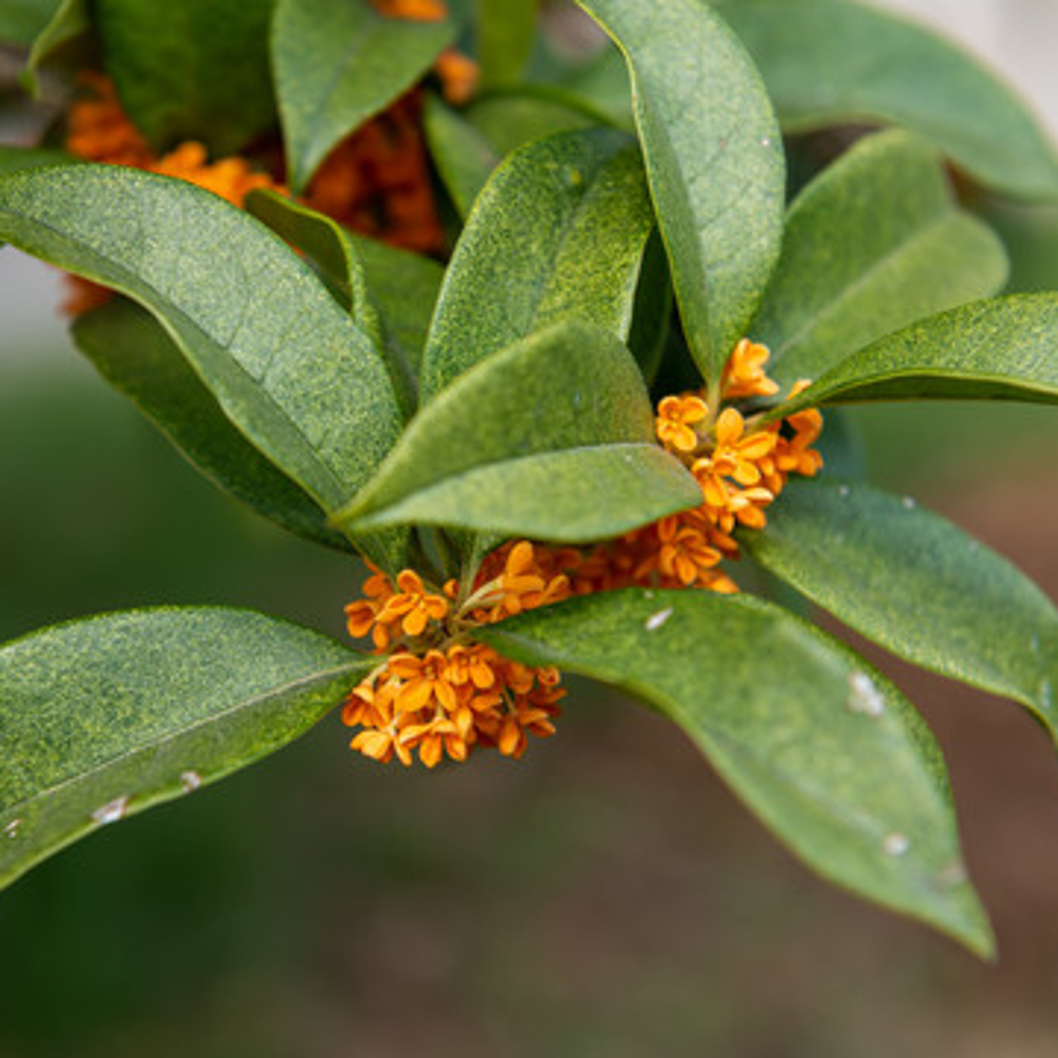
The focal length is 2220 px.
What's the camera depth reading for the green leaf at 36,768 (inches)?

10.9 in

